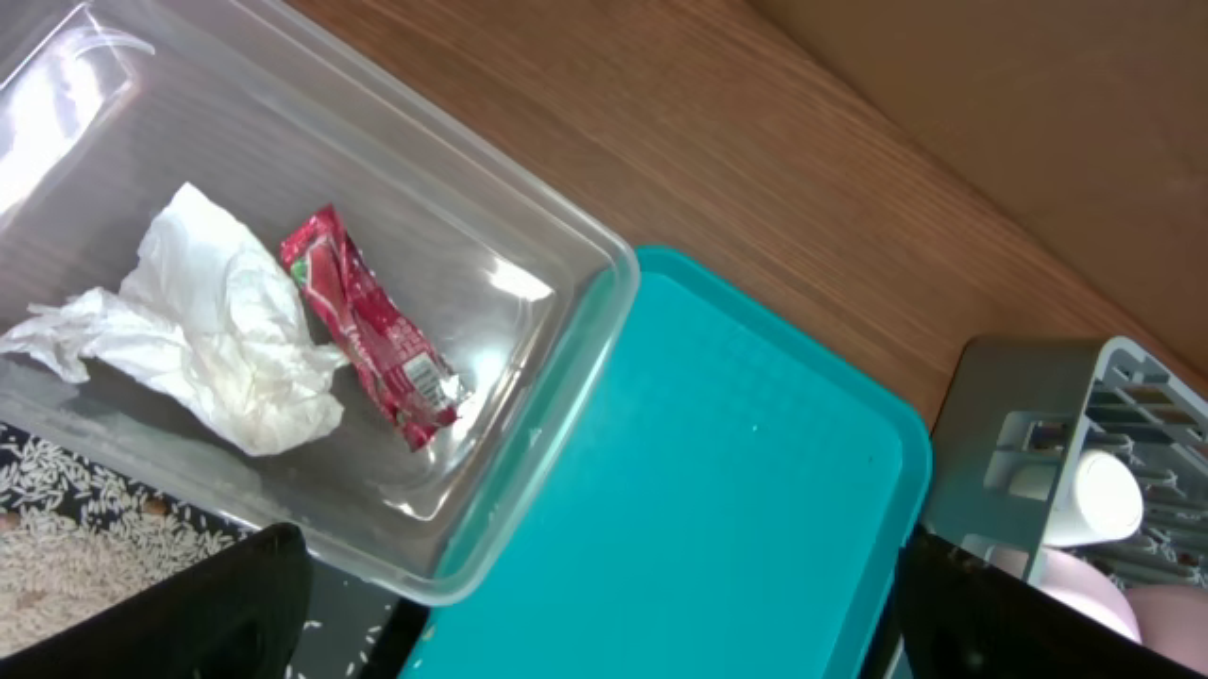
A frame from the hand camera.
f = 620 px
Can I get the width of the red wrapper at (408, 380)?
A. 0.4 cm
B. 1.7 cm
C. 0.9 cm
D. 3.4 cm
D
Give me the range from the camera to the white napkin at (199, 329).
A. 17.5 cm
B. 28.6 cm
B
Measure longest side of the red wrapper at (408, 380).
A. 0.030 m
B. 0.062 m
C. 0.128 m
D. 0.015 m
C
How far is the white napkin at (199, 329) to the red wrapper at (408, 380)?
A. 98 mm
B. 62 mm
A
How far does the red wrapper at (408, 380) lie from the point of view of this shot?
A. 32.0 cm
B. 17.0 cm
A
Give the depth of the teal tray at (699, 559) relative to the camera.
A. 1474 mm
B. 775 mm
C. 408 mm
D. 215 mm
C
